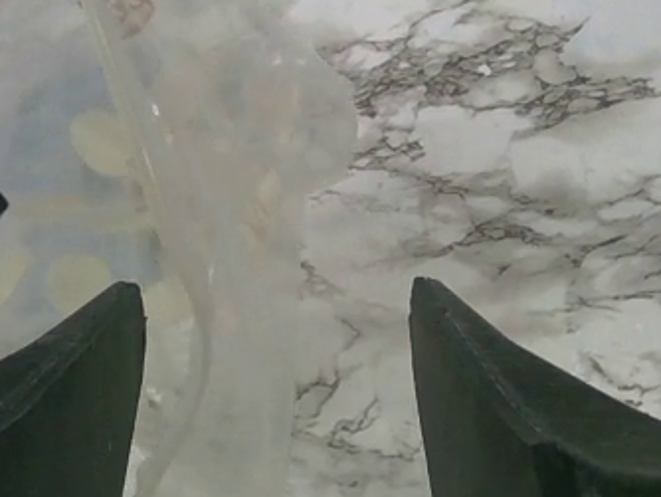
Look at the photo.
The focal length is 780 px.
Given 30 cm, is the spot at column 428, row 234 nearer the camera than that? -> No
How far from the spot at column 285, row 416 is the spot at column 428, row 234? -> 12.4 cm
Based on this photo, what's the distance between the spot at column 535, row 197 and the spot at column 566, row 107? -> 4.9 cm
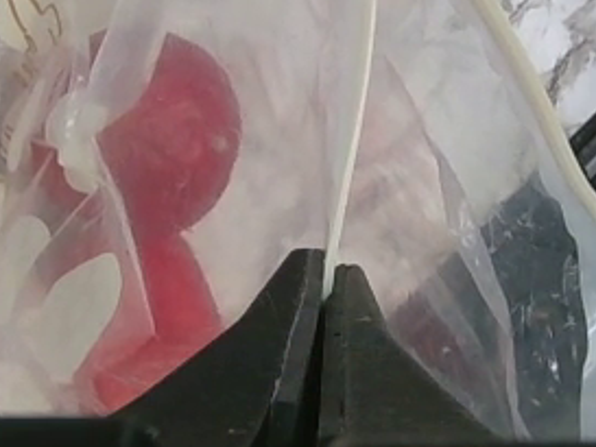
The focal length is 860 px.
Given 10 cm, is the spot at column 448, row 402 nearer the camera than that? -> Yes
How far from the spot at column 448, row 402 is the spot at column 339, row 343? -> 2.0 cm
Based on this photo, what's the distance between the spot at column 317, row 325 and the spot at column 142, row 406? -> 3.2 cm
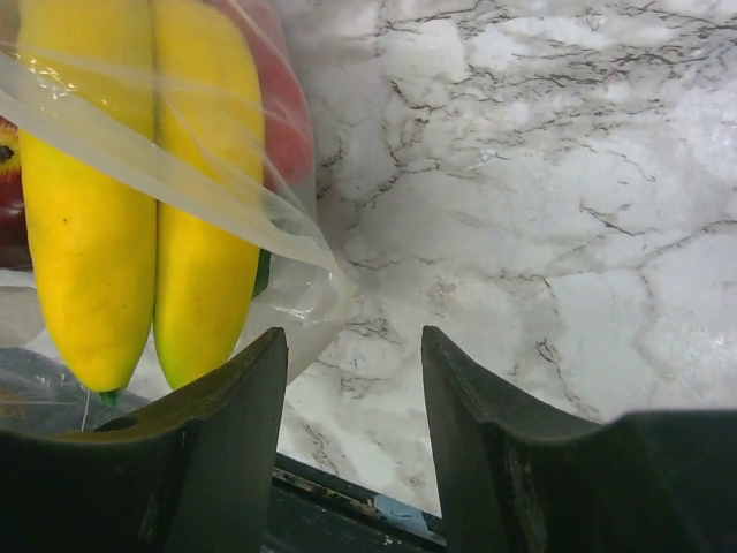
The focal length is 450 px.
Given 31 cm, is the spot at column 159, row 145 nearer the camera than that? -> Yes
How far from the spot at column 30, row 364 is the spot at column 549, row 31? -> 49.4 cm
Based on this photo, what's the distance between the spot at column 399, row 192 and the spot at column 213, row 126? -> 11.6 cm
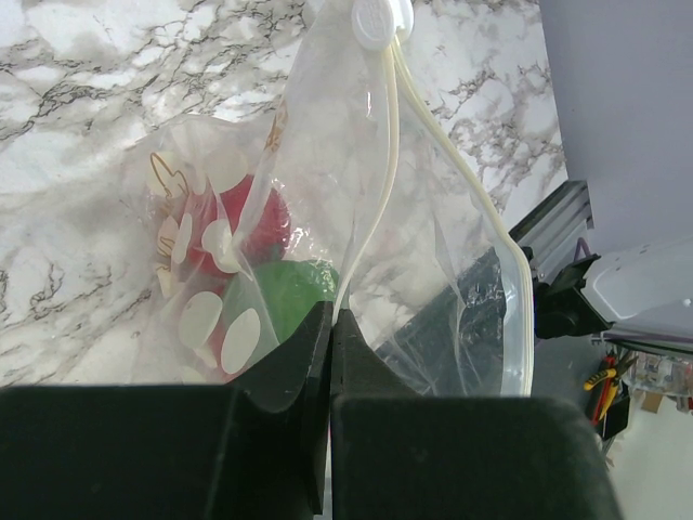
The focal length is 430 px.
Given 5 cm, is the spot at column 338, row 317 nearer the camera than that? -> No
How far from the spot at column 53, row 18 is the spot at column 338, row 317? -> 27.2 cm
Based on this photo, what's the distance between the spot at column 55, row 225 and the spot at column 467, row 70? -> 46.2 cm
